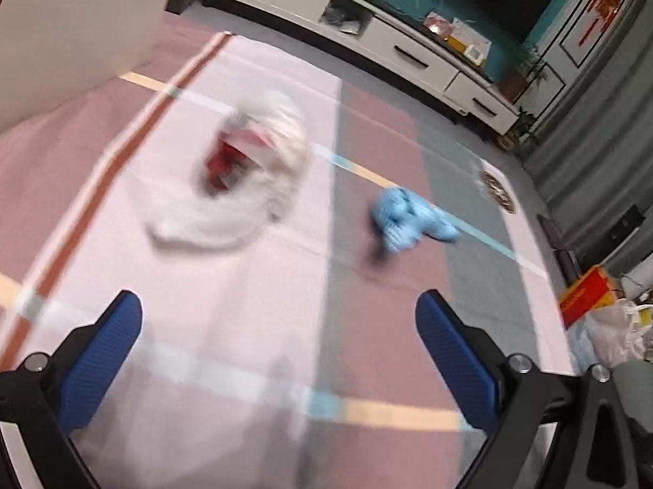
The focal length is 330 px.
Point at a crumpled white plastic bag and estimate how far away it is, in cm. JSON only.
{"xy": [247, 181], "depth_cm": 19.3}
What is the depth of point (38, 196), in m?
0.160
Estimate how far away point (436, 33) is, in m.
1.702
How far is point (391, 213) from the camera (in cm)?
24.2
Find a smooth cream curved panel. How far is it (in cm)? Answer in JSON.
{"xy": [57, 29], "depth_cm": 16.0}
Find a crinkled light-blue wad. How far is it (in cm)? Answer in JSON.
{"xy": [410, 217], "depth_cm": 23.9}
